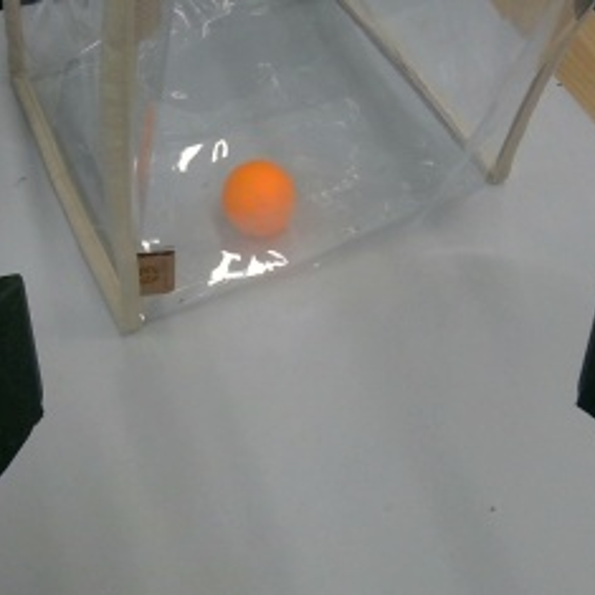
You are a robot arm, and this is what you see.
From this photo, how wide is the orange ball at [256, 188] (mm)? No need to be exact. 40
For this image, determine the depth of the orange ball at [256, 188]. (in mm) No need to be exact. 304
